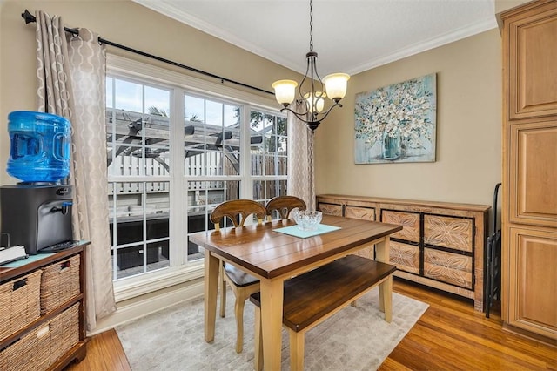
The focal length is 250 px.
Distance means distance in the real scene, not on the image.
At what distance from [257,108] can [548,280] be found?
3.09 m

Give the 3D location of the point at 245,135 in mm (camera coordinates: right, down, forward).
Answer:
(-398, -610, 3057)

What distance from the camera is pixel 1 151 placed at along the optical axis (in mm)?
1631

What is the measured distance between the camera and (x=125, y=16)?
6.98 ft

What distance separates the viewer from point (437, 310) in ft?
7.63

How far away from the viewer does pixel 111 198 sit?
86.1 inches

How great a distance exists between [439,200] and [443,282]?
917 mm

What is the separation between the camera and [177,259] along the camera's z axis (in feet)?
8.28

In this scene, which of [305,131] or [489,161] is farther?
[305,131]

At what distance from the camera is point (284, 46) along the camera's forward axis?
9.83ft

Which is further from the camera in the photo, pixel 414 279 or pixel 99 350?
pixel 414 279

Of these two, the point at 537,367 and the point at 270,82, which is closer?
the point at 537,367

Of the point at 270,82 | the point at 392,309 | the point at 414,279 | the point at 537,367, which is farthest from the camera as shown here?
the point at 270,82

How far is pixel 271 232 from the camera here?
6.37 feet

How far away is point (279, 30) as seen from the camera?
2662mm

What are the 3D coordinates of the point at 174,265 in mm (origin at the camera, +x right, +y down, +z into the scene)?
(-1041, 797, 2510)

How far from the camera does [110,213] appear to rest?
2186mm

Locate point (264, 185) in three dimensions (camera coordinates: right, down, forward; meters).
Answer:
(-0.19, -0.01, 3.33)

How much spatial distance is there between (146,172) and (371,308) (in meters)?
2.45

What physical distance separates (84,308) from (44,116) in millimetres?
1277

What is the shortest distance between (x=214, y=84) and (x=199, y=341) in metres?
2.38

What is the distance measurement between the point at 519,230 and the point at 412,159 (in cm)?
139

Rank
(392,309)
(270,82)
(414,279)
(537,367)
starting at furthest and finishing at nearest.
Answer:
(270,82), (414,279), (392,309), (537,367)
